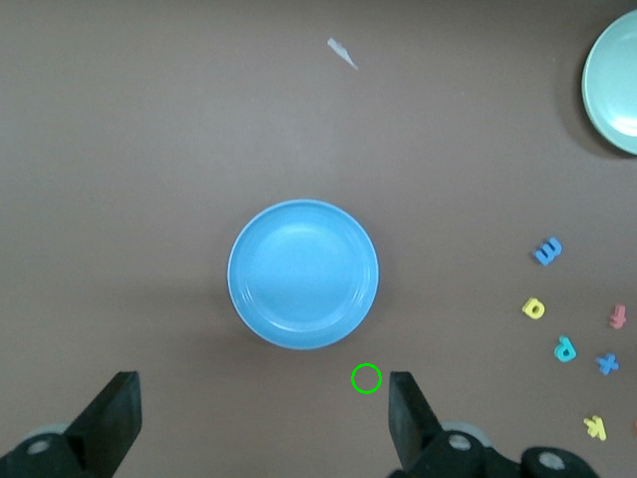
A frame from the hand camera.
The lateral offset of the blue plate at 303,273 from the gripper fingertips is 0.025 m to the right.
